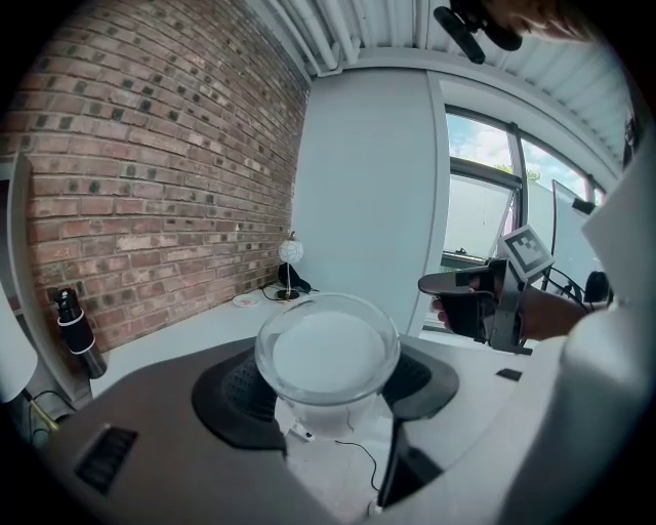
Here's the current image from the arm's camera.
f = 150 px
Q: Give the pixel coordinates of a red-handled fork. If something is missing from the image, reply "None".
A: None
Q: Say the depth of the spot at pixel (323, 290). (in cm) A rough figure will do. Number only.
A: 121
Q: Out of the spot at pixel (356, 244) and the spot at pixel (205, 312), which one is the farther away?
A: spot at pixel (356, 244)
